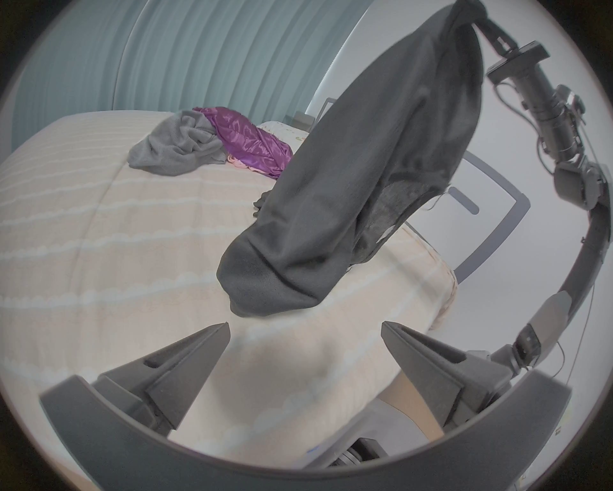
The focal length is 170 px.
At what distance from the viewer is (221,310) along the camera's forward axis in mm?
150

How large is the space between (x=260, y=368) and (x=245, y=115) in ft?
5.580

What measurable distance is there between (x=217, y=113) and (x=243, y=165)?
160 millimetres

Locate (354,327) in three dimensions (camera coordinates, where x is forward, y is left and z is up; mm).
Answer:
(205, -65, -111)

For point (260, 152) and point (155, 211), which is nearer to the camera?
point (155, 211)

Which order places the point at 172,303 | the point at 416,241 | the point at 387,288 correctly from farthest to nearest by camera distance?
the point at 416,241
the point at 387,288
the point at 172,303

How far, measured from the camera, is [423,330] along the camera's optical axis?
0.885ft

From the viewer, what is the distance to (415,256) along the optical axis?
500mm

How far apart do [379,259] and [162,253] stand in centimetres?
40.5

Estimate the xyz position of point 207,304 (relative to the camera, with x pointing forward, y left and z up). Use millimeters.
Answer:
(147, 100, -60)

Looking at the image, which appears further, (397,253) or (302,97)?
(302,97)

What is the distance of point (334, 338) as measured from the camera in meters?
0.182

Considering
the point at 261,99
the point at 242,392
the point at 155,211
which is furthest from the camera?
the point at 261,99

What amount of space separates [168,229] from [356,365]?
295mm

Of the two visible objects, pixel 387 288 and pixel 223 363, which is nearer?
pixel 223 363

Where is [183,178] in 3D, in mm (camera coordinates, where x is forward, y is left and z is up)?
(269, 243, 133)

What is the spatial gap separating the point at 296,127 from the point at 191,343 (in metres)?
1.696

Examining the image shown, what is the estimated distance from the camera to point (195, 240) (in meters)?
0.192

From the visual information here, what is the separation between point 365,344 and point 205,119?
1.762 ft

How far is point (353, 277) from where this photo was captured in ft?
0.918

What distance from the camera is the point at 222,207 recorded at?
262mm

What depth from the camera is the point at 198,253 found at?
182 millimetres

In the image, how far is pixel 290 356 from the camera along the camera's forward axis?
14.7 cm
